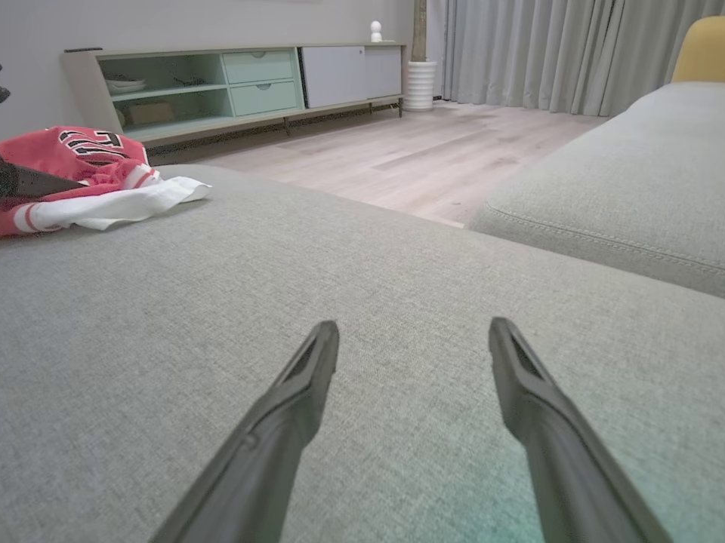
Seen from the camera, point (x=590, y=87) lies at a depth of 290 cm.
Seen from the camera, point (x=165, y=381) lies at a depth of 16 cm.
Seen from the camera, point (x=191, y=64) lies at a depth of 210 cm.
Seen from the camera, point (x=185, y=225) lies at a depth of 32 cm.
